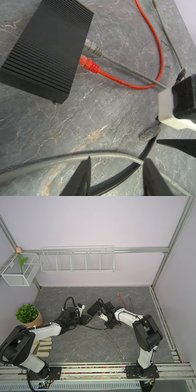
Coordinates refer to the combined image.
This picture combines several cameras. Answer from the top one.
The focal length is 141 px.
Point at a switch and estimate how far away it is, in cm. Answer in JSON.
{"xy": [50, 44], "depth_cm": 16.2}
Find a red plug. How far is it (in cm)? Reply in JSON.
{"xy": [89, 65], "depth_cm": 19.7}
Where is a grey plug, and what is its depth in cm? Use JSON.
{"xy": [93, 48], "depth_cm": 21.2}
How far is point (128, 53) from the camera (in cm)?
28.6
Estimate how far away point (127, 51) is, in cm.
28.5
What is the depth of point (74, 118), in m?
0.180
